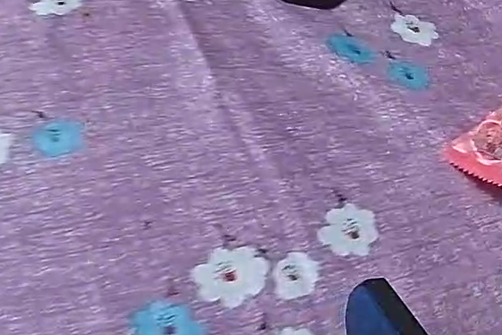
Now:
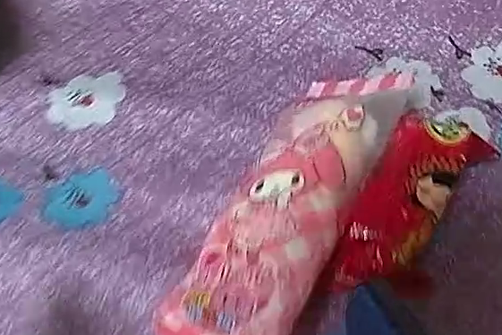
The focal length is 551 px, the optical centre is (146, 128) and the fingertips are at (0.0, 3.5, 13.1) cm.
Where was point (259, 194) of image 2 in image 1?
out of view
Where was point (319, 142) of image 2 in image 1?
out of view
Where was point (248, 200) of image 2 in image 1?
out of view
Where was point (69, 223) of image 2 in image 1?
[402, 82]
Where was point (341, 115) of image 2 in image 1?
out of view
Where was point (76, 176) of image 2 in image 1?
[405, 63]
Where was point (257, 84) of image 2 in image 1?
out of view
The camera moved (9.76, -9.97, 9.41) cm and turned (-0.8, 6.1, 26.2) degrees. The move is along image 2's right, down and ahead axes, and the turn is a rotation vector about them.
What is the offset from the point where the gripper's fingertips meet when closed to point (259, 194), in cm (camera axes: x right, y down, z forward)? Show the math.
In image 1: out of view, so can't triangulate
Depth ≈ 13.8 cm
Right of the camera = (x − centre x) × depth ÷ focal length = (259 − 146) × 13.8 ÷ 551 = 2.8 cm
Down from the camera = (y − centre y) × depth ÷ focal length = (194 − 128) × 13.8 ÷ 551 = 1.7 cm
From the fingertips = (right, down, depth) − fingertips = (2.8, 1.7, 13.8) − (0.0, 3.5, 13.1) = (2.8, -1.8, 0.7) cm
Between the fingers? maybe
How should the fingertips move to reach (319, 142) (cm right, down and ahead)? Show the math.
In image 1: out of view, so can't triangulate
Depth ≈ 13.7 cm
Right of the camera ≈ 4.5 cm
Down from the camera ≈ 0.4 cm
From the fingertips = (right, down, depth) − fingertips = (4.5, 0.4, 13.7) − (0.0, 3.5, 13.1) = (4.5, -3.1, 0.6) cm
Between the fingers? no
